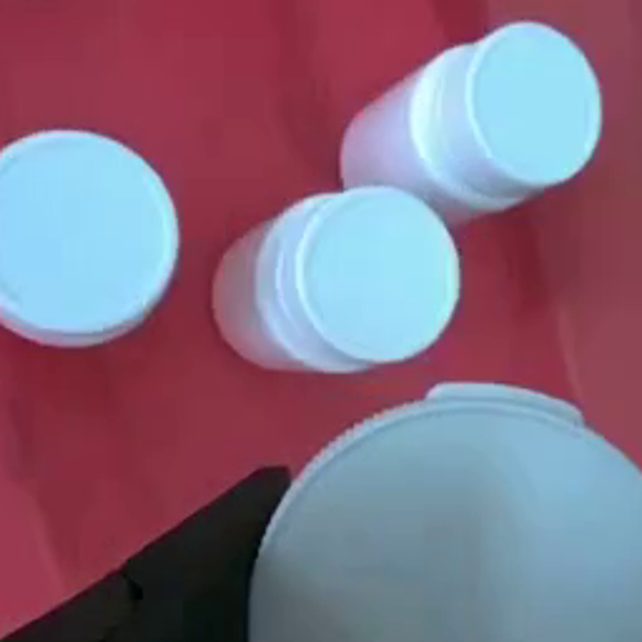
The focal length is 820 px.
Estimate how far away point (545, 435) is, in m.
0.081
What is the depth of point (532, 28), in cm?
17.8
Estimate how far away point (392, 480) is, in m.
0.080
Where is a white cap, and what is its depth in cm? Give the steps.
Pixel: (68, 219)
Endpoints: (68, 131), (68, 344)
Apparent size = 344 - 131 = 213 px
Actual size ≈ 3.7 cm
Depth = focal length × actual size / apparent size = 820 × 3.7 / 213 = 14.2 cm
